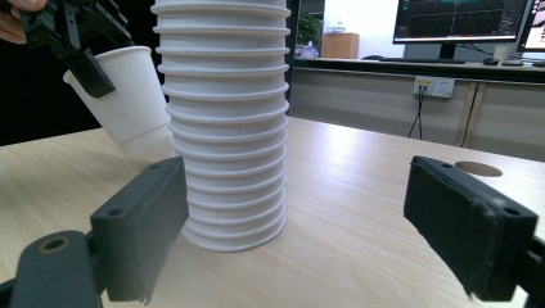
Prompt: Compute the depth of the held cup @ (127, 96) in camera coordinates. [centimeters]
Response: 27.1 centimeters

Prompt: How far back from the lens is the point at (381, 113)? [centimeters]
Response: 155.1 centimeters

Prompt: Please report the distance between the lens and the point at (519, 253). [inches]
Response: 2.4 inches

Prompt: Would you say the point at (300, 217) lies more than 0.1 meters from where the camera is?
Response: yep

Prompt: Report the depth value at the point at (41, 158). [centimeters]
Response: 35.1 centimeters

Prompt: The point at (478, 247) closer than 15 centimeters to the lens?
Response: yep

